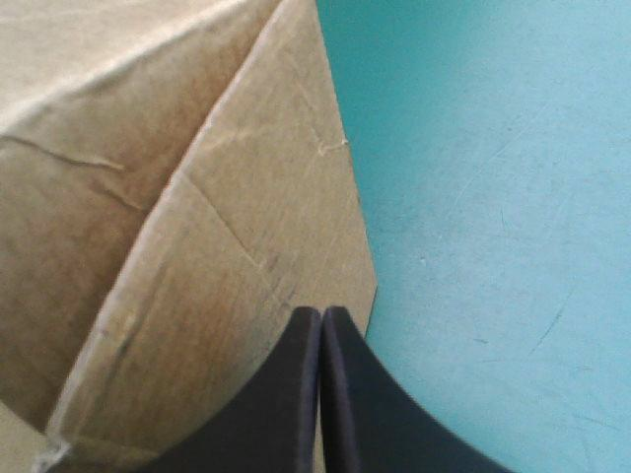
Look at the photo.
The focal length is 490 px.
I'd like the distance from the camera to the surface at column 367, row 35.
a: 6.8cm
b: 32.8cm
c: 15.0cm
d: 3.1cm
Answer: b
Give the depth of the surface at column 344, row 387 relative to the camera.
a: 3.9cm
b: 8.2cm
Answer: b
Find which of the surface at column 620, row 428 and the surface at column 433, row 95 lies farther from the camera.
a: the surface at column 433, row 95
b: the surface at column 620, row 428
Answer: a
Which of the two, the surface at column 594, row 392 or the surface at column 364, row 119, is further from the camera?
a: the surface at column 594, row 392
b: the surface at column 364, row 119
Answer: b
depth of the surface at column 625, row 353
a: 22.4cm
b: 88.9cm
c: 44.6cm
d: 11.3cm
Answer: a
